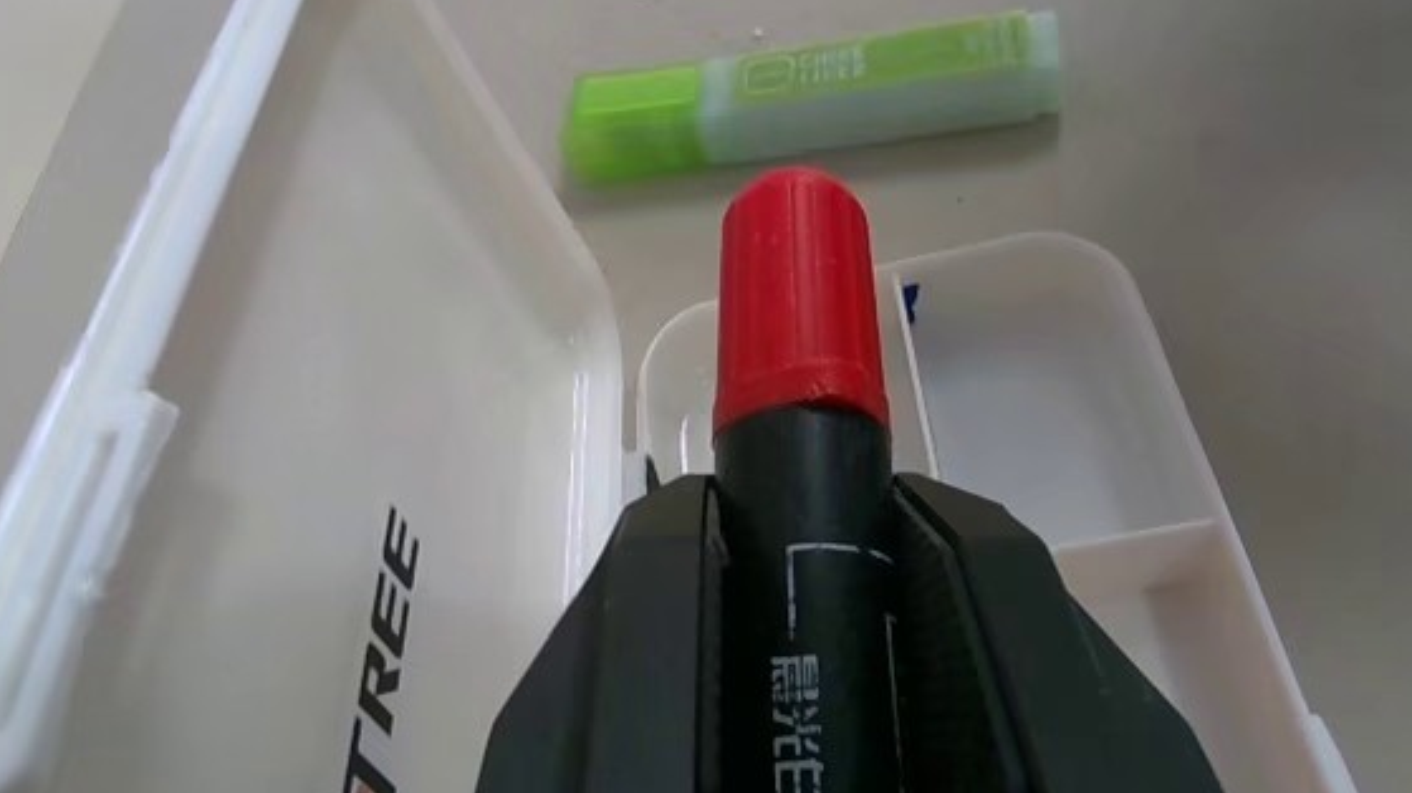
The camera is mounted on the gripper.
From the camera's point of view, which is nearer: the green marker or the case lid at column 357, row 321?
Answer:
case lid
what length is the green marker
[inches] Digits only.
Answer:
4.6
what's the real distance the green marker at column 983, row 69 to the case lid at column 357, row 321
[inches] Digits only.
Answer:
5.8
